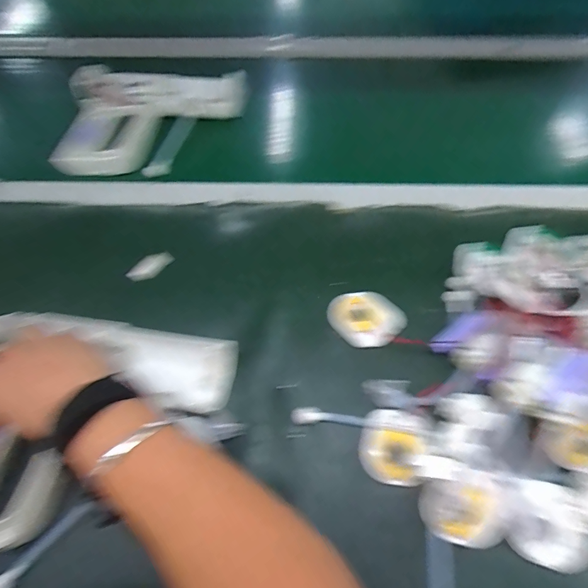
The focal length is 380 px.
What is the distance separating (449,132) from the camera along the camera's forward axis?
937mm

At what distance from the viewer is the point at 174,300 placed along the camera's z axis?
1.350 feet

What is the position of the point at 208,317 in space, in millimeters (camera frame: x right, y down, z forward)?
(-92, 25, 406)

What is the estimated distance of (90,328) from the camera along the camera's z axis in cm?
34.3

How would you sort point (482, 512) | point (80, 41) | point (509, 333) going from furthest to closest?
point (80, 41), point (509, 333), point (482, 512)

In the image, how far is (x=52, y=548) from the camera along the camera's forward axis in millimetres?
289

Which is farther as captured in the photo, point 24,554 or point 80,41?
point 80,41

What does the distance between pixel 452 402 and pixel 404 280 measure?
13.9 centimetres

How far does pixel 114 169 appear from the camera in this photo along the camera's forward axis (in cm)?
49.6

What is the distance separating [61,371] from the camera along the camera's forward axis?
33.0 cm

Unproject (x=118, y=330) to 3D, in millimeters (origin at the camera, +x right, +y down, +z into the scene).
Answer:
(-160, 33, 345)

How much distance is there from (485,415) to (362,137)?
71.5cm

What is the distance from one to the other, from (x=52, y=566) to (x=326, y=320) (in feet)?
0.978

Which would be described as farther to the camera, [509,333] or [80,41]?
[80,41]

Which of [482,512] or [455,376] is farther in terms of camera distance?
[455,376]

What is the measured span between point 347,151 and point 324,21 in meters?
0.447

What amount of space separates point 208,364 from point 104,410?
0.104 m

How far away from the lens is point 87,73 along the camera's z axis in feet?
1.714

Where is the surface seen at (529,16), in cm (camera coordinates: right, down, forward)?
(64.7, -76.4, 104.0)

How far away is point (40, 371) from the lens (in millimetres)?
326

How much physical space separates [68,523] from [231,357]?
176mm

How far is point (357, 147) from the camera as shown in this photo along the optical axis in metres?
0.880

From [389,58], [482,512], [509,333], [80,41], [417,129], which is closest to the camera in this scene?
[482,512]
